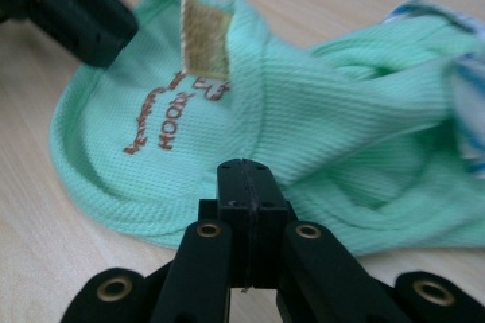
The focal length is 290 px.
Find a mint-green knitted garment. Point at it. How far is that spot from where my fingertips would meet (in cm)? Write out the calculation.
Where the fingertips would meet: at (234, 178), depth: about 11.2 cm
Mint-green knitted garment: at (332, 111), depth: about 9.9 cm
Forward = object depth - fingertip depth = 9.9 - 11.2 = -1.3 cm
Right of the fingertips: about 3.2 cm
Down from the fingertips: about -2.4 cm
Straight-line distance = sqrt(forward^2 + right^2 + down^2) = sqrt((-1.3)^2 + 3.2^2 + (-2.4)^2) = 4.2 cm
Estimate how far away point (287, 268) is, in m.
0.069
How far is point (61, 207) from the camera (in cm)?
15.3
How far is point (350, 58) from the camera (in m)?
0.146
